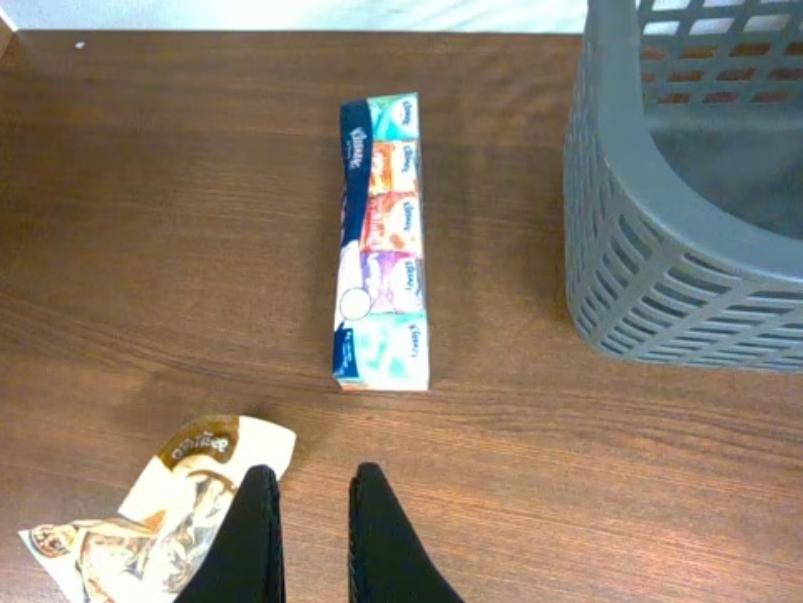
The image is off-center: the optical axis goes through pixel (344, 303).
Input: What is the position of the snack packet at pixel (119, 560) expressed in the camera frame? Axes: x right, y down, z forward. Answer in inches.
Output: (-6.6, 7.6, 15.9)
Input: Where is the long multicoloured tissue pack located with respect to the camera? Answer as x, y, z in inches, with axes x right, y down, z forward.
Output: (1.2, 0.2, 16.9)
